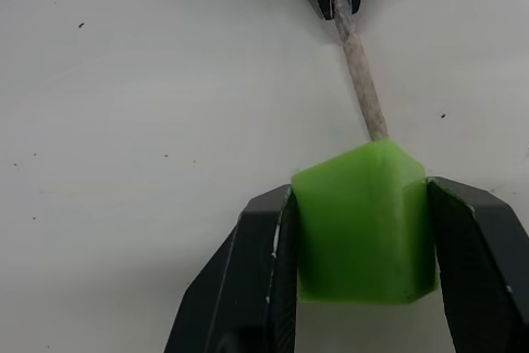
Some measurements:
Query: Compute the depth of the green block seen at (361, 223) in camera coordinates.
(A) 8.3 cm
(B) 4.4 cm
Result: (A) 8.3 cm
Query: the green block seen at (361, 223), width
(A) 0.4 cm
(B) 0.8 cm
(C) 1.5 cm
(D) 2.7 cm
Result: (D) 2.7 cm
